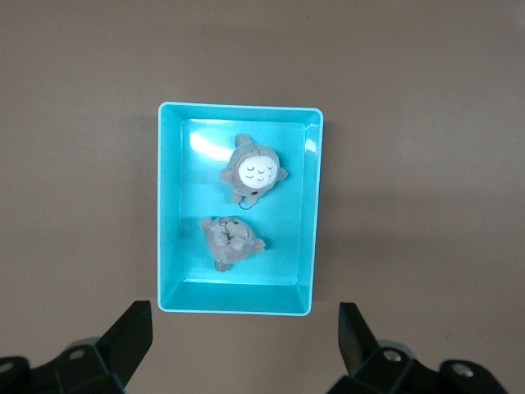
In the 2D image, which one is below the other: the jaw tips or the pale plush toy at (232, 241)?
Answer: The jaw tips
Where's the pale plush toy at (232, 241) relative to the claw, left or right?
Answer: Left
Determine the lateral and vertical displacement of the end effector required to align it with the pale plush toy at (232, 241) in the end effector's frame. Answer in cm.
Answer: 4.2 cm left, then 3.2 cm down
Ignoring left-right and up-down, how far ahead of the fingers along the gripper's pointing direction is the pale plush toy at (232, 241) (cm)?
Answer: About 33.7 cm
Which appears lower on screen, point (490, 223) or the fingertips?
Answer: The fingertips
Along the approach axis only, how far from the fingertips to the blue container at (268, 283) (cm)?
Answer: About 42.6 cm
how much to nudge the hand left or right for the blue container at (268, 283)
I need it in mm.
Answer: 16 mm right
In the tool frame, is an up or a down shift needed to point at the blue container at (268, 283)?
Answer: Down
